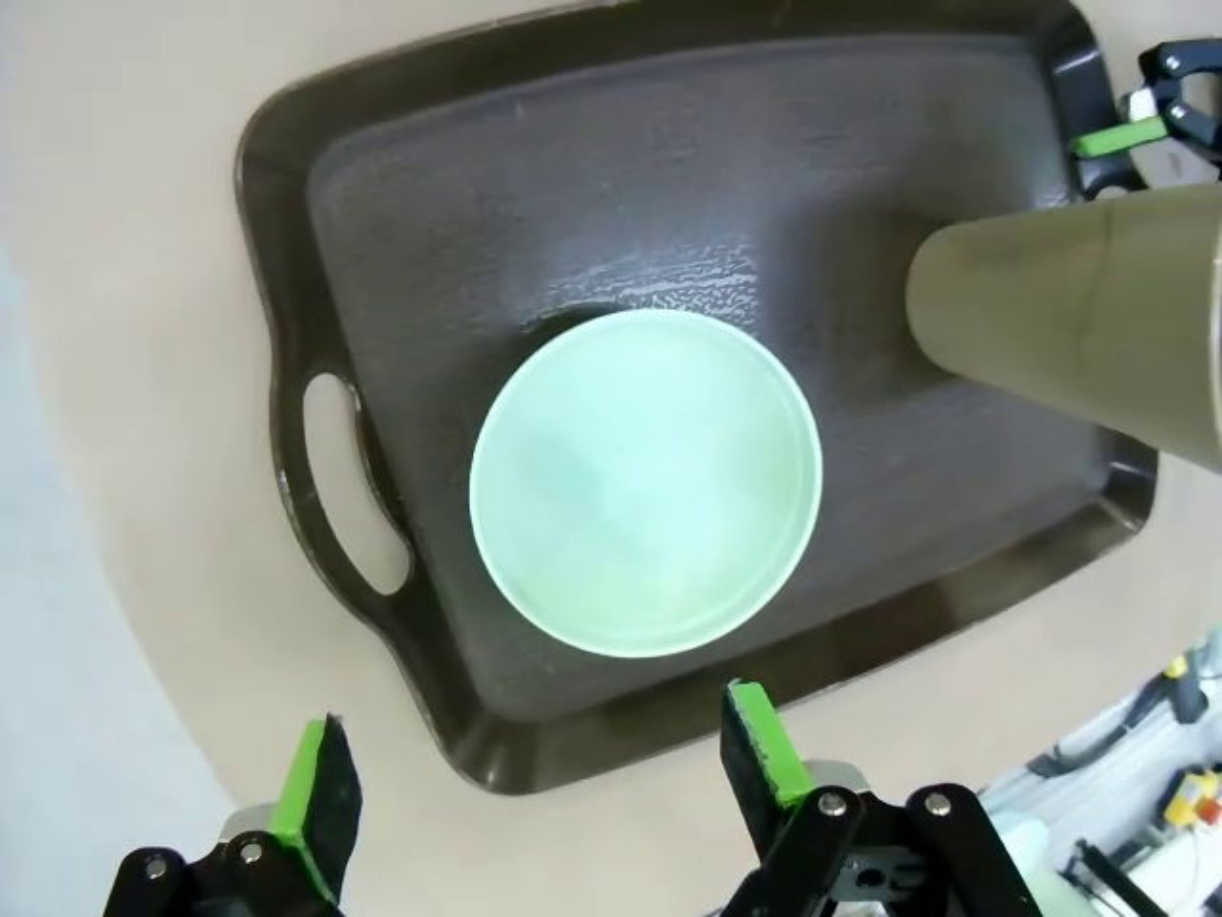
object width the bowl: 11.5cm.
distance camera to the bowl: 24.8cm.
